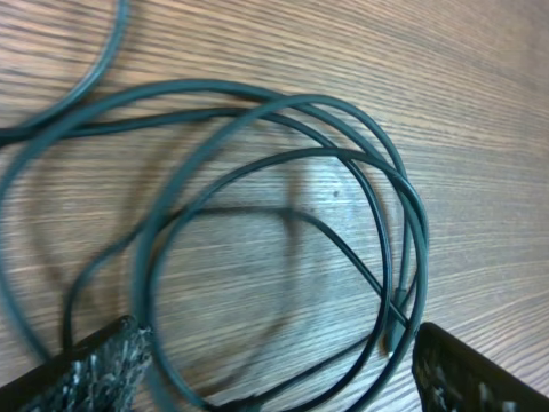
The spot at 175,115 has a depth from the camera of 13.0 cm.
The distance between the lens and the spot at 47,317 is 11.3 cm.
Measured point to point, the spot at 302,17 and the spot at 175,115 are 7.3 cm apart.
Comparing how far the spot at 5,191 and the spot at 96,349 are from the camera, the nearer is the spot at 96,349.
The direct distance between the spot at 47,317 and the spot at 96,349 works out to 5.2 cm.
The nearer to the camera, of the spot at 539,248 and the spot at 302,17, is the spot at 302,17.
